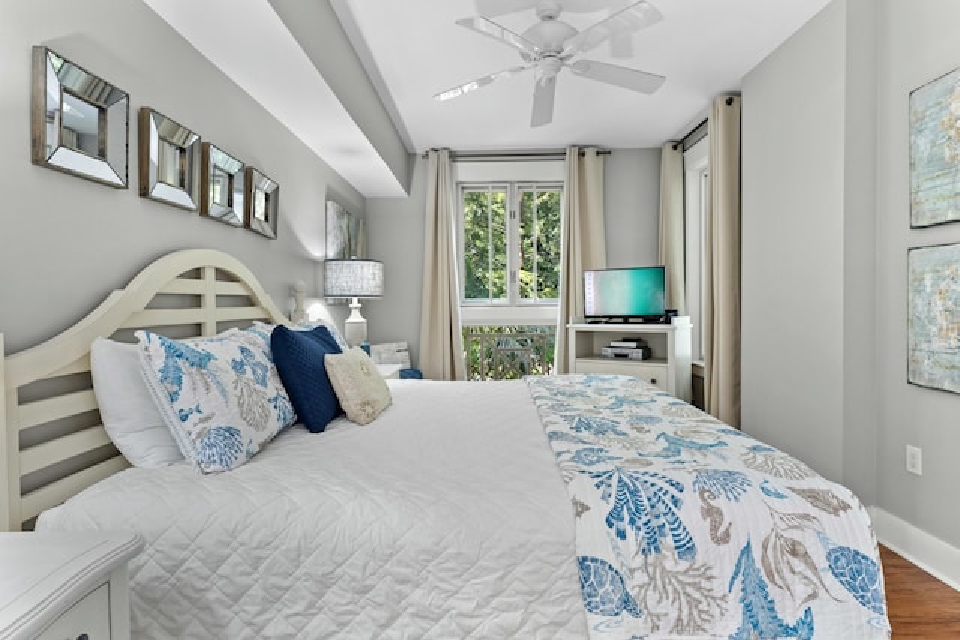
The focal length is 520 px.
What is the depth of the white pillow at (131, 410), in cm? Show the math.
Edges: (99, 338), (153, 467)
Real size: about 38.2 cm
Size in pixels = sqrt((153 - 99)^2 + (467 - 338)^2) = 140 px
Distance from the camera = focal length * real size / size in pixels = 520 * 38.2 / 140 = 141.9 cm
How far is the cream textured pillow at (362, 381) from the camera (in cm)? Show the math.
Edges: (345, 349), (374, 420)
Real size: about 29.2 cm
Size in pixels = sqrt((374 - 345)^2 + (420 - 349)^2) = 77 px
Distance from the camera = focal length * real size / size in pixels = 520 * 29.2 / 77 = 197.2 cm
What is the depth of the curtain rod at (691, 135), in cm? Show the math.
Edges: (676, 144), (707, 119)
Real size: about 32.0 cm
Size in pixels = sqrt((707 - 676)^2 + (144 - 119)^2) = 40 px
Distance from the camera = focal length * real size / size in pixels = 520 * 32.0 / 40 = 416.0 cm
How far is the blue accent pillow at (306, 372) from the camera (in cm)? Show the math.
Edges: (316, 325), (315, 433)
Real size: about 38.5 cm
Size in pixels = sqrt((316 - 315)^2 + (433 - 325)^2) = 108 px
Distance from the camera = focal length * real size / size in pixels = 520 * 38.5 / 108 = 185.4 cm
